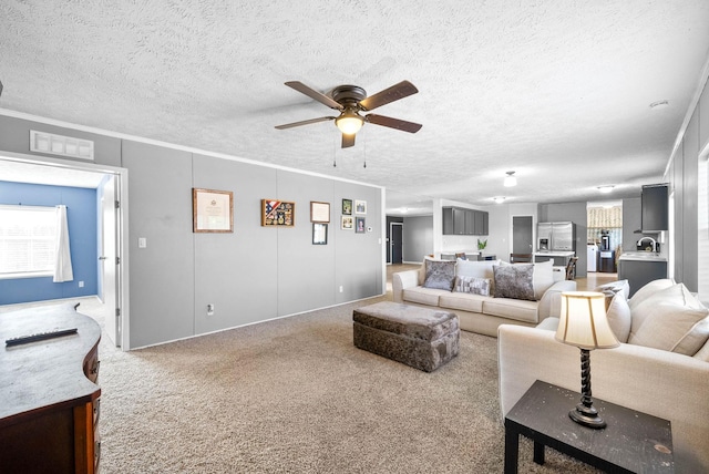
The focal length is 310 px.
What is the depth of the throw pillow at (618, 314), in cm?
189.4
